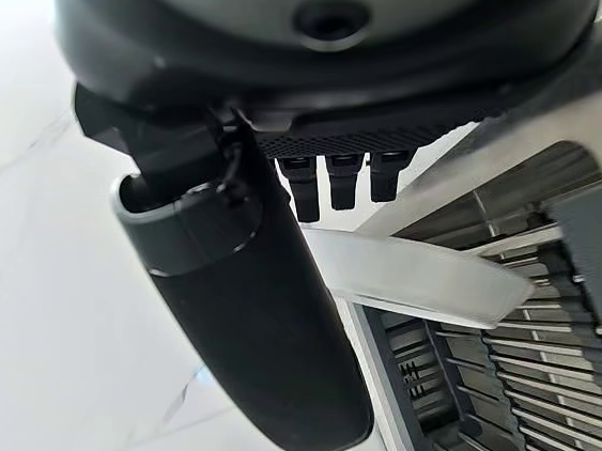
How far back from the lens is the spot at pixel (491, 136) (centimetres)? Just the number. 12.1
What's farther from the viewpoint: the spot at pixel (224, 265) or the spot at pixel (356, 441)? spot at pixel (356, 441)
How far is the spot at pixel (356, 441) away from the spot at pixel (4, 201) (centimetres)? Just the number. 65.8
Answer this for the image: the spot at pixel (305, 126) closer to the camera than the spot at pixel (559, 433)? yes
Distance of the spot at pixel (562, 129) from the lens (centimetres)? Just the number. 8.9
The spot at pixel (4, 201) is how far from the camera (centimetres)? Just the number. 51.6
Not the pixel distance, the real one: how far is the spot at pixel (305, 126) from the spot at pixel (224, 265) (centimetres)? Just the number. 3.2
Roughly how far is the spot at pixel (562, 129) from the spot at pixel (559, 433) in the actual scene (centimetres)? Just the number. 24.1
